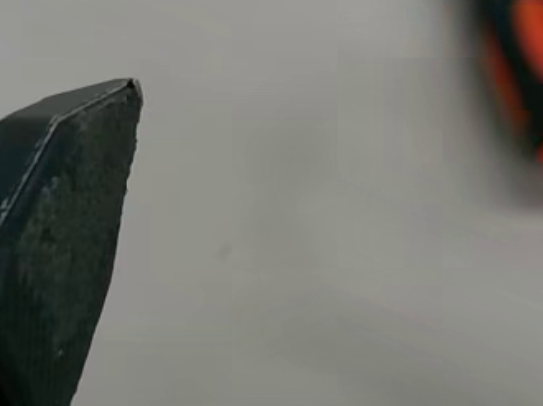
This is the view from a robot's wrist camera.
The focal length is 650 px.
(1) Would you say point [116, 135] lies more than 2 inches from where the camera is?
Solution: Yes
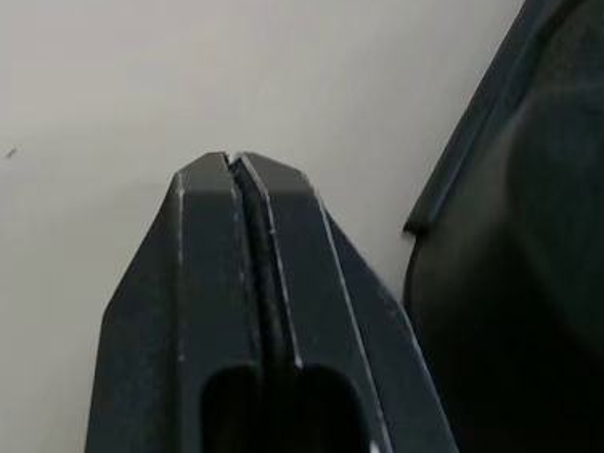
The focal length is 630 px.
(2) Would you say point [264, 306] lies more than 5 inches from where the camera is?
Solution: No
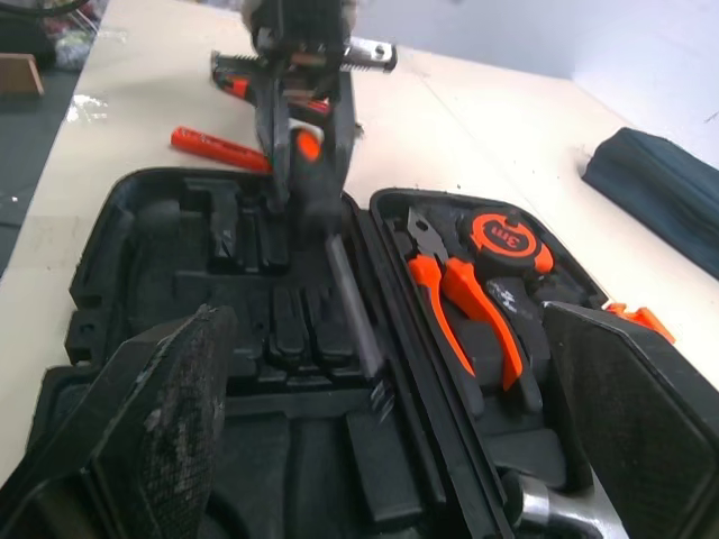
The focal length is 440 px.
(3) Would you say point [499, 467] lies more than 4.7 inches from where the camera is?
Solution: Yes
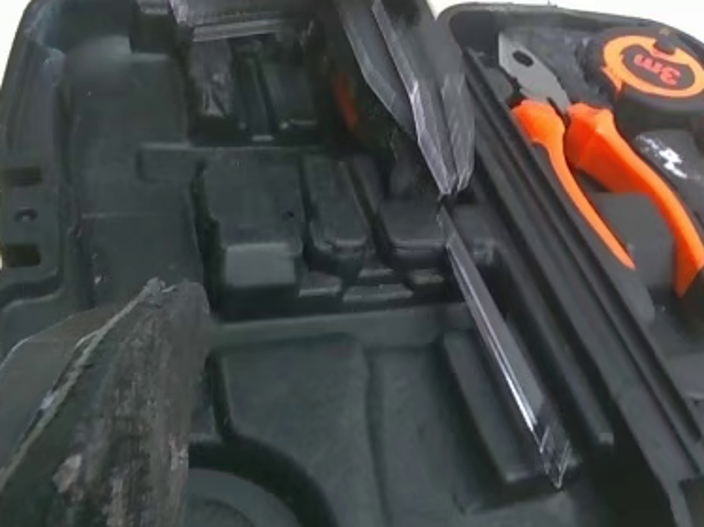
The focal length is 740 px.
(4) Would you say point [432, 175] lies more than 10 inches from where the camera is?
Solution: No
